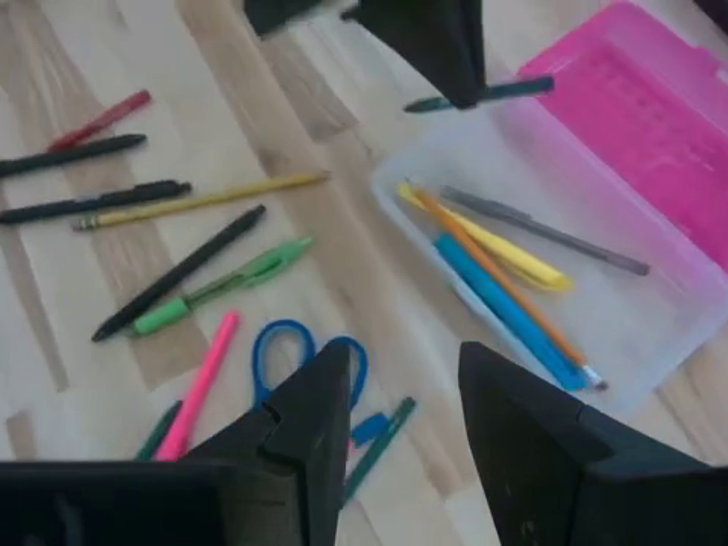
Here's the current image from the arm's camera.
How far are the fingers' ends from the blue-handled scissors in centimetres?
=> 22.5
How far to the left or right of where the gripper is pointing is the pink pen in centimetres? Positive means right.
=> -11.8
